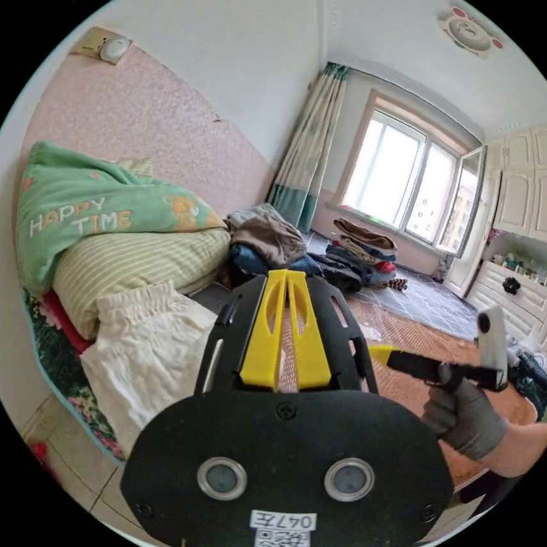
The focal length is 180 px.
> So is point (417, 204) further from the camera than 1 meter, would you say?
Yes
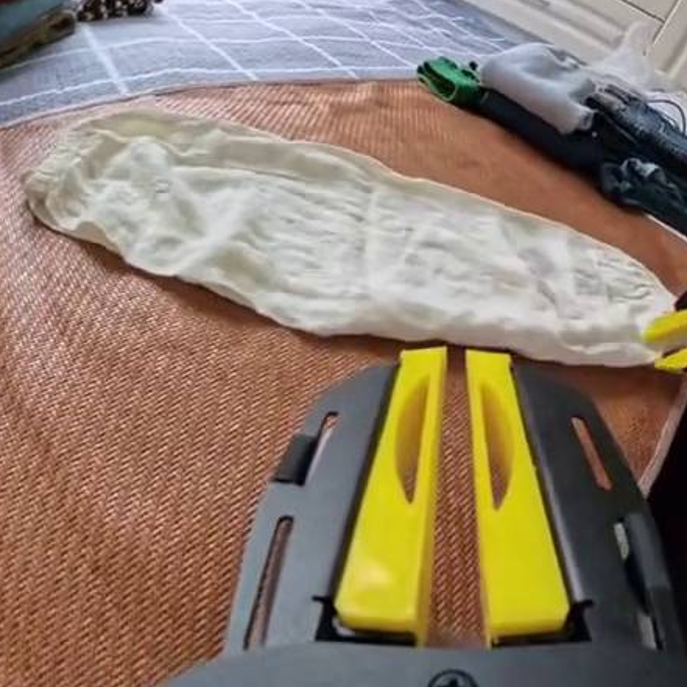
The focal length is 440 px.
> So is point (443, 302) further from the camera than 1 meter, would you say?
No
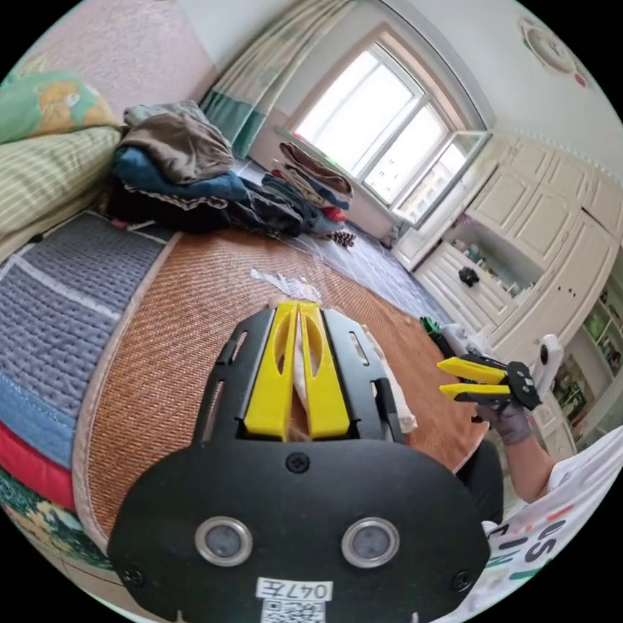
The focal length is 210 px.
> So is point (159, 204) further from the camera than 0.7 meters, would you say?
No
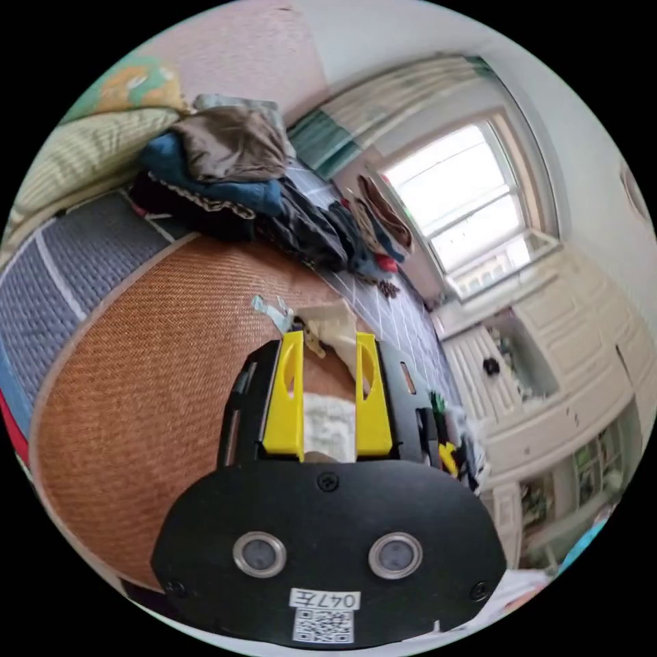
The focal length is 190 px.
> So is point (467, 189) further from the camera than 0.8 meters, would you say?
Yes
